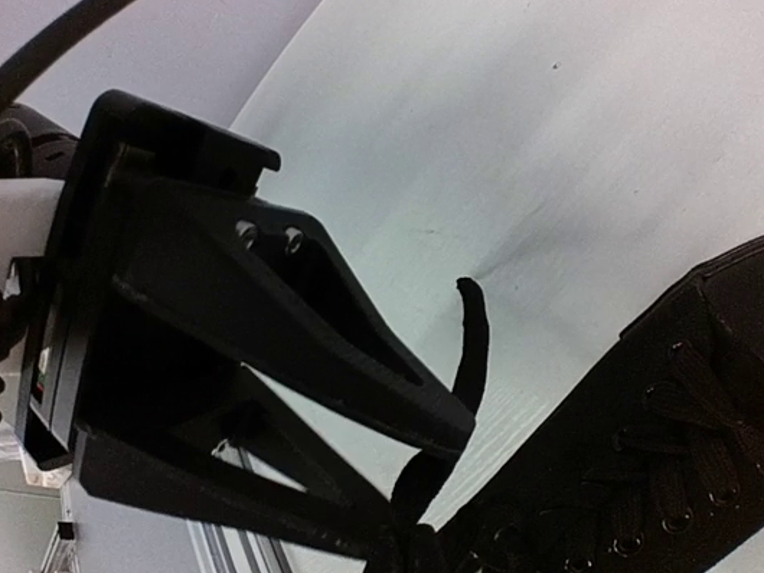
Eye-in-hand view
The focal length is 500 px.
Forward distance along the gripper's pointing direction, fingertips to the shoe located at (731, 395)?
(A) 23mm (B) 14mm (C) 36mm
(C)
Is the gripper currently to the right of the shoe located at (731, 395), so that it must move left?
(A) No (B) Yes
(A)
